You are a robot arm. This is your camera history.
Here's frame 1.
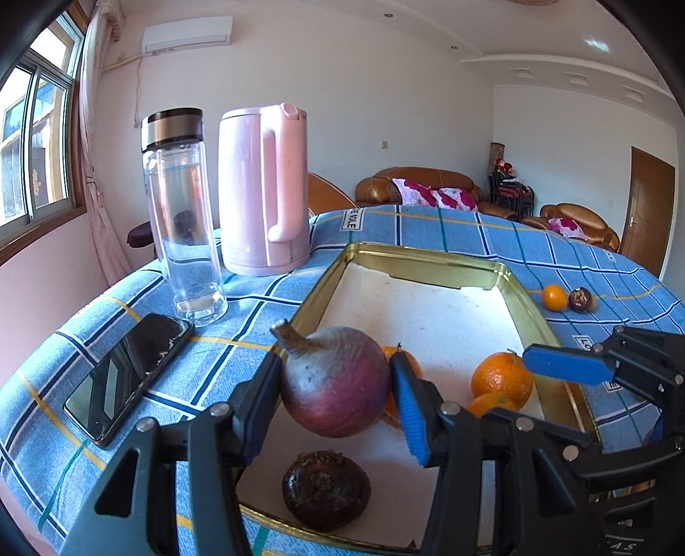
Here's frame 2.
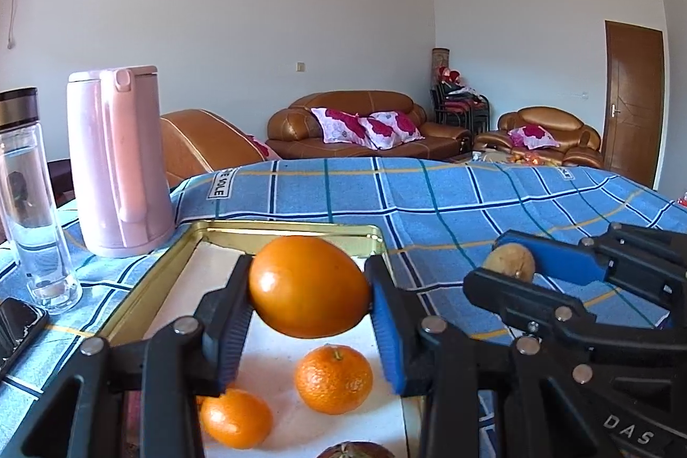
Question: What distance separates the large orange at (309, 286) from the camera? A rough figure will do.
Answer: Roughly 0.09 meters from the viewpoint.

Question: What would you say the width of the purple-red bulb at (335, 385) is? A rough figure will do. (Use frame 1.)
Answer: I'd say 0.04 meters.

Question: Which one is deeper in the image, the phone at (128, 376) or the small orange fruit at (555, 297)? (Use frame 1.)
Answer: It would be the small orange fruit.

